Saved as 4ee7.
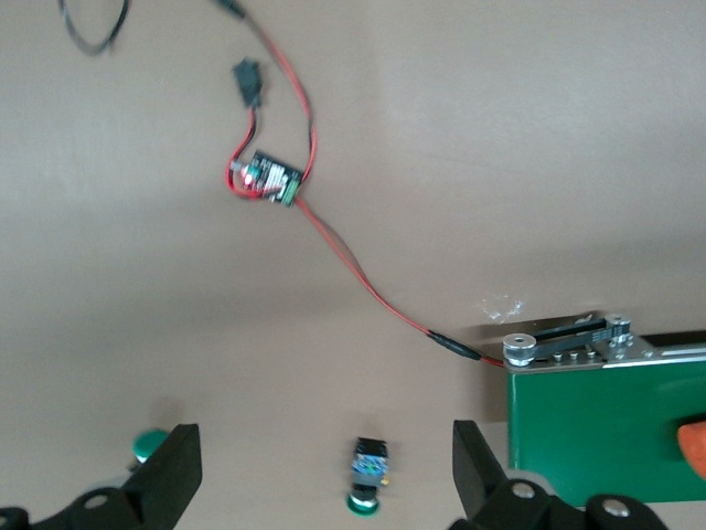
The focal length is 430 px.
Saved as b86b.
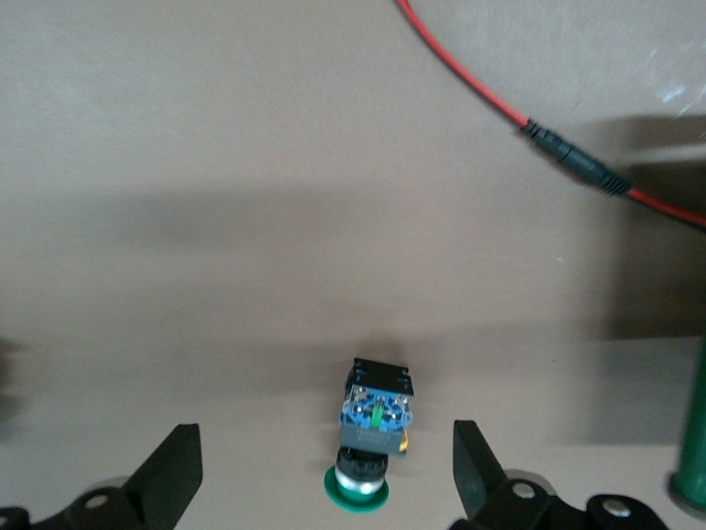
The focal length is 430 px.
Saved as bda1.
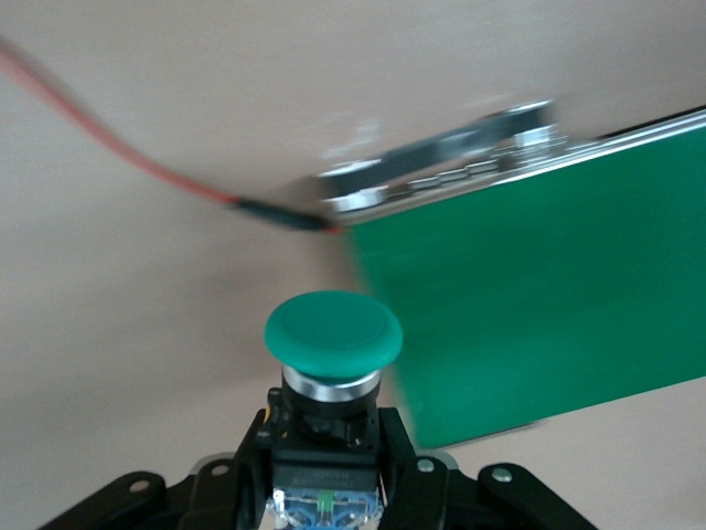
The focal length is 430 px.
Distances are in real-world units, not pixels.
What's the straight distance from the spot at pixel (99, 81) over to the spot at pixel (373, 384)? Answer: 23.1 cm
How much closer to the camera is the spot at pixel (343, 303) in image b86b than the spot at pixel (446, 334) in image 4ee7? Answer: 20.8 cm
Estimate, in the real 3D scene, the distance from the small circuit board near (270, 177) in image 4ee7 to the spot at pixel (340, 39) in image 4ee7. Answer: 13.4 cm
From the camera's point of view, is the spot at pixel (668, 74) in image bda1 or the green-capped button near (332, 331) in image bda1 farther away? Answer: The spot at pixel (668, 74) in image bda1
